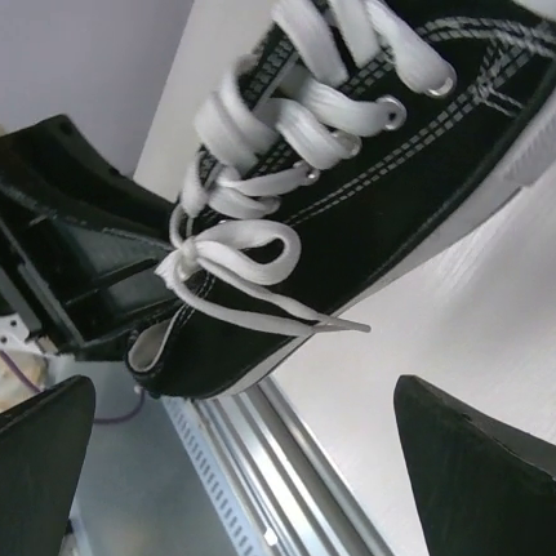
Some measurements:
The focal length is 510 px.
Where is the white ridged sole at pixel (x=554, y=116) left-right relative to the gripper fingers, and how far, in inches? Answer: 3.1 in to the right
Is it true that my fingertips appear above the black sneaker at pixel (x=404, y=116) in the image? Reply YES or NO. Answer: NO
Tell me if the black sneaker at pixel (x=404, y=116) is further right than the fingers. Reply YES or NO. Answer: YES
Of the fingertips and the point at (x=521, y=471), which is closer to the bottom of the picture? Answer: The point at (x=521, y=471)
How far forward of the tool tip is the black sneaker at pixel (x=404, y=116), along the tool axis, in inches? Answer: Approximately 2.2 in
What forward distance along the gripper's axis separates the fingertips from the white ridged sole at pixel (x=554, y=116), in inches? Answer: Approximately 1.5 in
